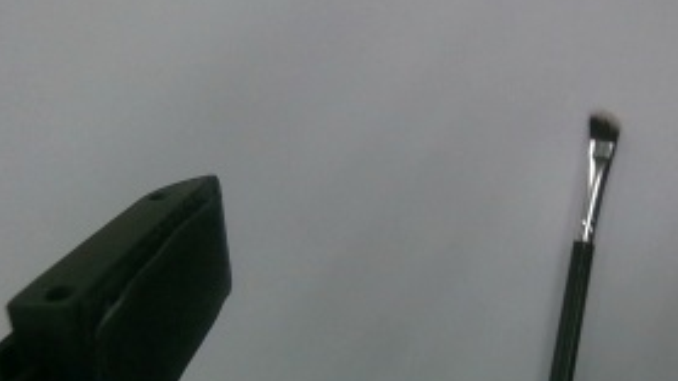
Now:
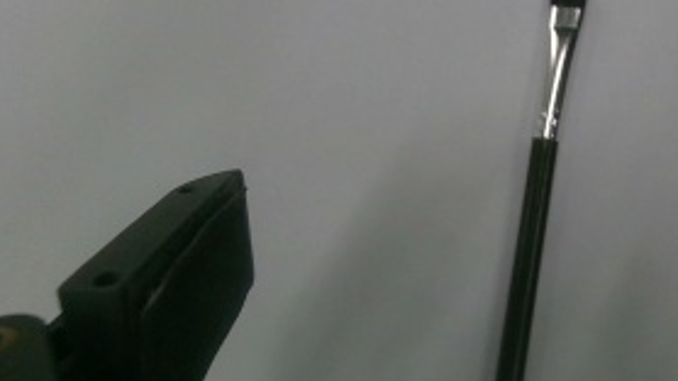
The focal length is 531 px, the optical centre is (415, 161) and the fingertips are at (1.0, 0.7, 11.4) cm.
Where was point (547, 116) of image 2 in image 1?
[586, 224]
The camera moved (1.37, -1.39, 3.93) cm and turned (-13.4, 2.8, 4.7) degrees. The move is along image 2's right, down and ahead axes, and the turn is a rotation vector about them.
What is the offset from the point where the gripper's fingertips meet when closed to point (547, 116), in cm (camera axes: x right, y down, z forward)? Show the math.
In image 1: (586, 224)
Lens distortion: small
Corrected for the turn = (586, 224) rotated by (13.4, -2.8, -4.7) degrees = (558, 86)
Parallax in y = 86 - 116 = -30 px
Pixels from centre = 86 - 161 = -75 px
Depth = (focal length · move down - pixels from centre · move ahead) / parallax = (531 · (-1.39) - (-75) · 3.93) / (-30) = (-738.09 - (-294.75)) / (-30) = -443.34 / (-30) = 14.8 cm
Right of the camera = (x - centre x) · depth / focal length = (547 - 415) · 14.8 / 531 = 3.7 cm
Down from the camera = (y - centre y) · depth / focal length = (116 - 161) · 14.8 / 531 = -1.3 cm
From the fingertips = (right, down, depth) - fingertips = (3.7, -1.3, 14.8) - (1.0, 0.7, 11.4) = (2.7, -2.0, 3.4) cm
If I closed now, would that point be between the fingertips? no
